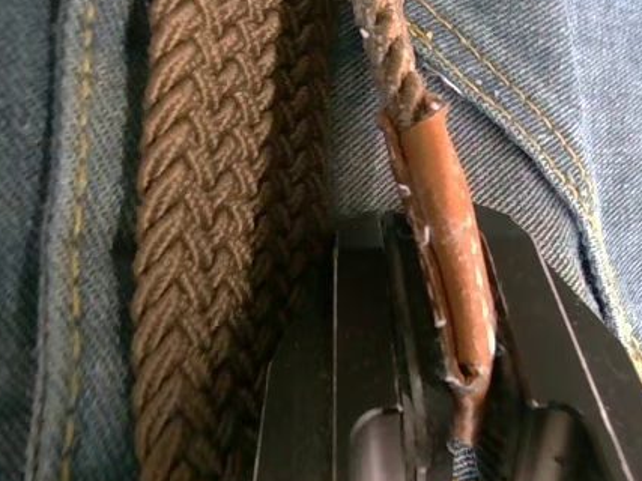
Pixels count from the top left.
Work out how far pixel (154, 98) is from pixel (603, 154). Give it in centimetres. 9.7 centimetres
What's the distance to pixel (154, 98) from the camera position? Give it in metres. 0.079 metres
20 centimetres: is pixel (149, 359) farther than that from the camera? No
